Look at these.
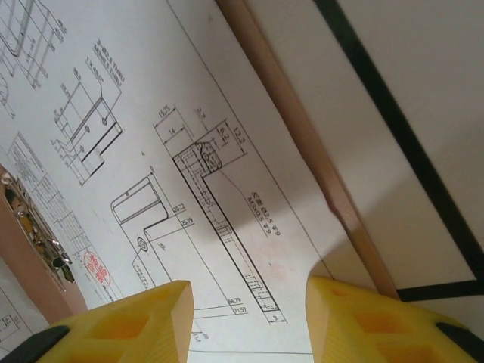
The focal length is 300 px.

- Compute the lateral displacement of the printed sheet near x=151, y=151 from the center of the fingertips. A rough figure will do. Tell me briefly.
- Roughly 3 centimetres left for the printed sheet near x=151, y=151.
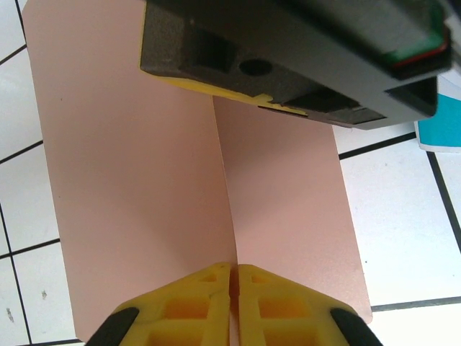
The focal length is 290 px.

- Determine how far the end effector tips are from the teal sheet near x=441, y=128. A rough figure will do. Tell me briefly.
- 15 centimetres in a straight line.
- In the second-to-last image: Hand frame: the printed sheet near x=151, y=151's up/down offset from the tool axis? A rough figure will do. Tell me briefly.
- Shift 4 centimetres up to line up.
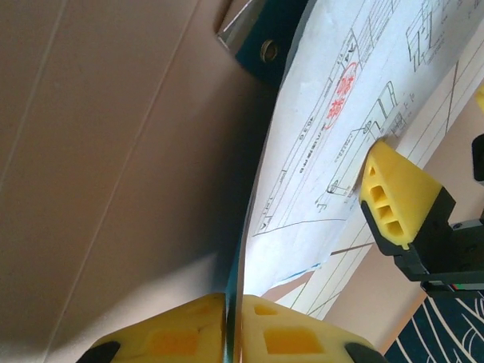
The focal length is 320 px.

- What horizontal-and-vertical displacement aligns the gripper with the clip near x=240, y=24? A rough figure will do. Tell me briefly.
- Slide 0 centimetres right and 7 centimetres up.
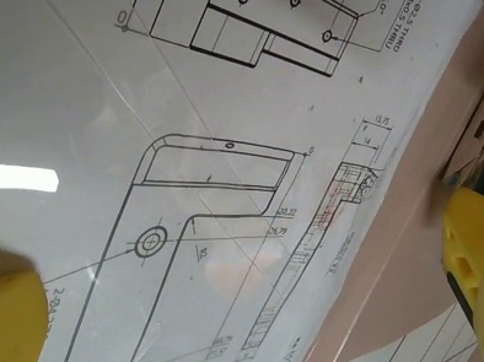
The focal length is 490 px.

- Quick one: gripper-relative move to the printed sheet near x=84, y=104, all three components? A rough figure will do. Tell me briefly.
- Estimate: 3 centimetres left, 4 centimetres up and 0 centimetres forward.
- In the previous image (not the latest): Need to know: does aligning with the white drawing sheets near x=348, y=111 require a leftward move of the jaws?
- no
